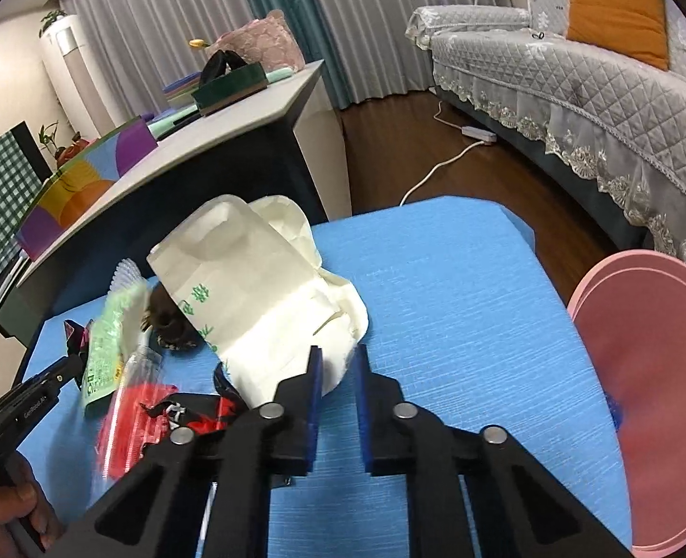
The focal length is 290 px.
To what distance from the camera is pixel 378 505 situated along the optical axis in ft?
0.306

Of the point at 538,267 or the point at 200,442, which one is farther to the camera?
the point at 538,267

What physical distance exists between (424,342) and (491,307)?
0.136ft

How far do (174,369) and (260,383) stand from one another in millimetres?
97

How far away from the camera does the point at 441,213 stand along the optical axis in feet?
0.681

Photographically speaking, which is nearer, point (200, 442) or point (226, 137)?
point (200, 442)

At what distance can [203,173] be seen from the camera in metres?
0.201

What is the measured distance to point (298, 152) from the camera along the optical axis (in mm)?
204

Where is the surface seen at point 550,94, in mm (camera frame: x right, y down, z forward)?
(468, -415, 434)

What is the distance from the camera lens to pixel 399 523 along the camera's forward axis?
0.085 m

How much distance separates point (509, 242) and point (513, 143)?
0.802 metres

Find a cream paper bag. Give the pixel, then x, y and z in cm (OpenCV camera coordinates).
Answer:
[261,296], at (-4.2, 0.9, 14.6)

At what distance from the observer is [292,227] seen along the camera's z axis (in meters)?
0.172

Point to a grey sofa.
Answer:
(576, 91)

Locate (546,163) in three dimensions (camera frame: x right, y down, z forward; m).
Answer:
(0.525, -0.298, 0.580)

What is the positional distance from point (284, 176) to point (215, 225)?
0.090 m

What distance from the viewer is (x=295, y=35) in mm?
1351

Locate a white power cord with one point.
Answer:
[438,167]

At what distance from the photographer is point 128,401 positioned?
0.127m

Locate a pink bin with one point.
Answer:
(657, 392)
